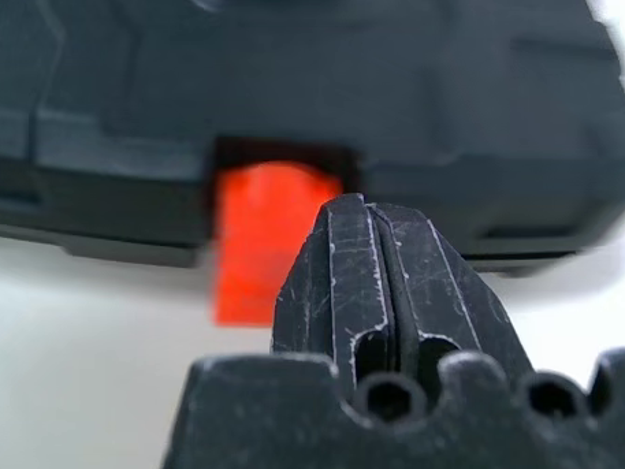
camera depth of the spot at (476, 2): 0.154 metres
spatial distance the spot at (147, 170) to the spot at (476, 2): 0.106 metres
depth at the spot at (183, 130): 0.126 metres
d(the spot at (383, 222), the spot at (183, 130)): 0.063 metres
